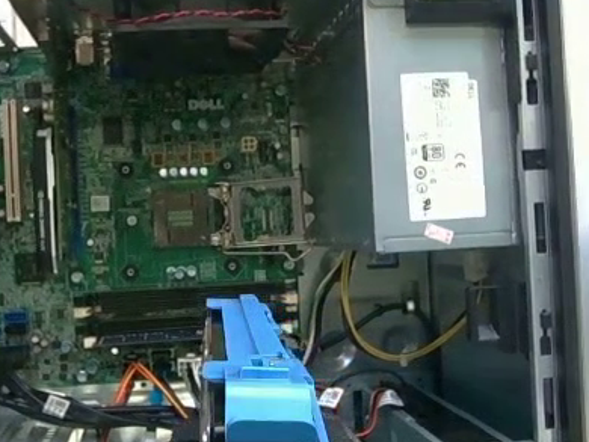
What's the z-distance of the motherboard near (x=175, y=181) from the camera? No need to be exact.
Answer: 43 centimeters
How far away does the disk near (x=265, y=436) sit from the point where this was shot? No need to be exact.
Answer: 12 centimeters
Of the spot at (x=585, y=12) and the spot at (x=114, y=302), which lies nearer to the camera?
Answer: The spot at (x=114, y=302)
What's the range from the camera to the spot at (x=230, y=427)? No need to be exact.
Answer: 11 centimeters
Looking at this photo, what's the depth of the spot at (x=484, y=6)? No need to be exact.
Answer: 33 centimeters
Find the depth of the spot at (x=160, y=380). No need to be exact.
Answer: 39 centimeters
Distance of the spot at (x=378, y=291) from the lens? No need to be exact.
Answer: 48 centimeters
